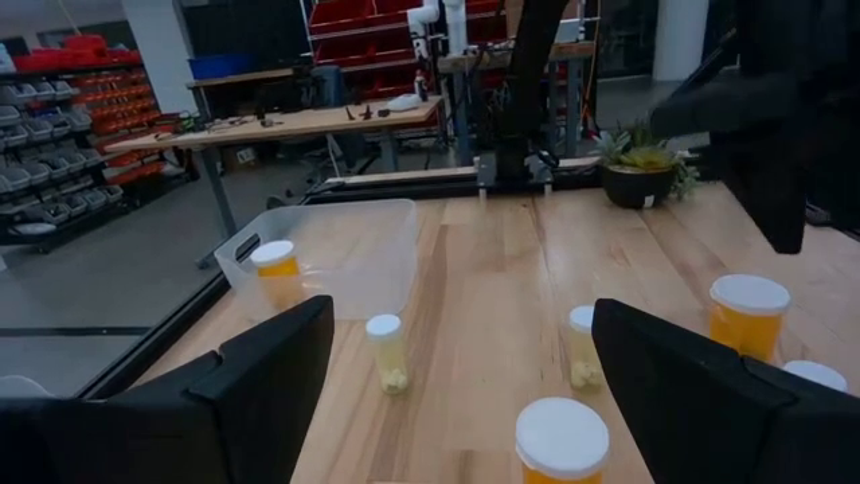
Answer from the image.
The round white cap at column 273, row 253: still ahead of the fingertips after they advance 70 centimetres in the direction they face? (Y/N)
N
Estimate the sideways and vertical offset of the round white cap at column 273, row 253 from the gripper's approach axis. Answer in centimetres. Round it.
left by 18 centimetres, down by 10 centimetres
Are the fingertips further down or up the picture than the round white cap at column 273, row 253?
down
